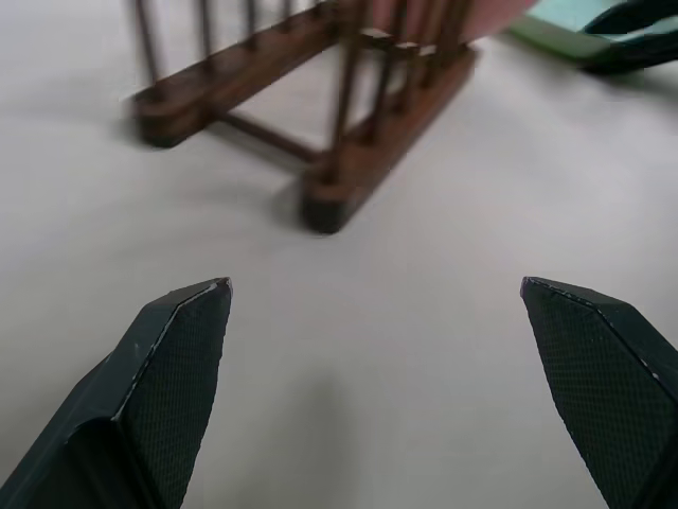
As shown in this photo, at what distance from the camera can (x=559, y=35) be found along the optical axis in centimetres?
33.0

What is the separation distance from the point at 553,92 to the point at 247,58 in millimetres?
224

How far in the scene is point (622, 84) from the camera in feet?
1.113

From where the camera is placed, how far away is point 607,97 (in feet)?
1.049

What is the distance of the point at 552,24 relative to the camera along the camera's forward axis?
32.9cm

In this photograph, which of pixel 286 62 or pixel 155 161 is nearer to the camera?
pixel 155 161

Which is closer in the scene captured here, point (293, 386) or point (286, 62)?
point (293, 386)

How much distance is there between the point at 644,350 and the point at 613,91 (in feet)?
1.132

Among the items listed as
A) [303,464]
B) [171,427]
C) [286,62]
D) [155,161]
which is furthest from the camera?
[286,62]

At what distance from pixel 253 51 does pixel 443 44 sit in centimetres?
10.6

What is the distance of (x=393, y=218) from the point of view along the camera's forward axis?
19.1cm

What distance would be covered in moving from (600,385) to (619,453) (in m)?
0.011

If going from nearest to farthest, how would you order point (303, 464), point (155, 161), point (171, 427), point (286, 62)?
point (171, 427)
point (303, 464)
point (155, 161)
point (286, 62)

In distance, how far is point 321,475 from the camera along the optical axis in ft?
0.369

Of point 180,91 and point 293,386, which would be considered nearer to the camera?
point 293,386

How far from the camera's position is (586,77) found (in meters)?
0.337

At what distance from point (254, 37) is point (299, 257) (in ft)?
0.474

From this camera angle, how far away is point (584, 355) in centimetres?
7.7

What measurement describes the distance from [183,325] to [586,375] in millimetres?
74

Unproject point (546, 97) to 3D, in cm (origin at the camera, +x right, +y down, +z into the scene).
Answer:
(15.0, -11.6, 30.1)

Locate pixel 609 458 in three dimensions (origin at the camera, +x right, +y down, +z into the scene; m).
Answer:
(0.045, 0.034, 0.070)

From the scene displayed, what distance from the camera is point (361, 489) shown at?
0.371 ft

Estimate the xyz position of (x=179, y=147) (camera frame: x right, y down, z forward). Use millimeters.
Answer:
(-77, -53, 201)
